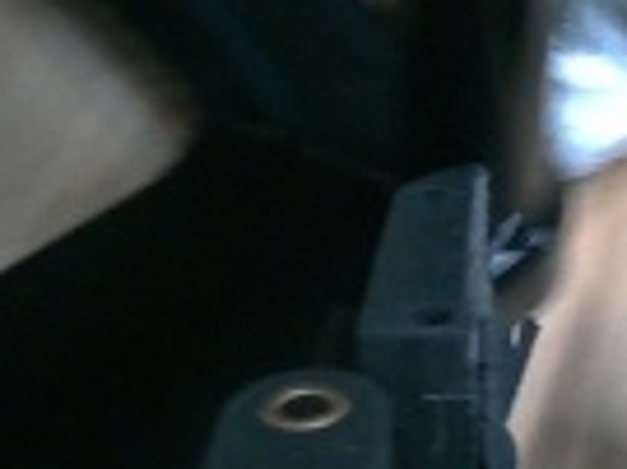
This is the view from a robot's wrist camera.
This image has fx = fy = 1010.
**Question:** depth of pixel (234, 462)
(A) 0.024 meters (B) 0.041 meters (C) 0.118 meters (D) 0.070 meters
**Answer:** (D)

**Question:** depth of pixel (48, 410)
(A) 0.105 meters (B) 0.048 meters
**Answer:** (A)

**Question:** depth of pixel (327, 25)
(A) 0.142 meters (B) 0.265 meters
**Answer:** (A)

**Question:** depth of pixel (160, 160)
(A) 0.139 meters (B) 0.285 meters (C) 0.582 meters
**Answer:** (A)

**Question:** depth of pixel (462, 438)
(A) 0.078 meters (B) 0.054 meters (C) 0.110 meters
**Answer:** (A)

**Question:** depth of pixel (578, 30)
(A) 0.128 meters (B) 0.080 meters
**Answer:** (A)

